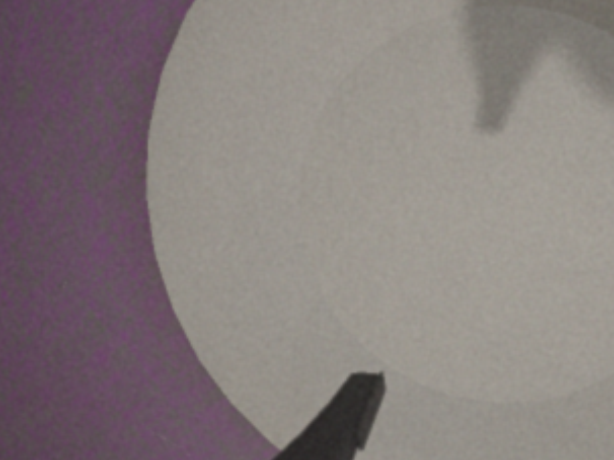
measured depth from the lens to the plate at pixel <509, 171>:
163 millimetres
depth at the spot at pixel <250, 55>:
173 millimetres
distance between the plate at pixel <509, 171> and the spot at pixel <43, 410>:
277 millimetres
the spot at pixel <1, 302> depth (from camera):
280 millimetres
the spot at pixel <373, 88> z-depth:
171 millimetres
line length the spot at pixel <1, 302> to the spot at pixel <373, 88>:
230 millimetres
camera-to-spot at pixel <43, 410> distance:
296 millimetres
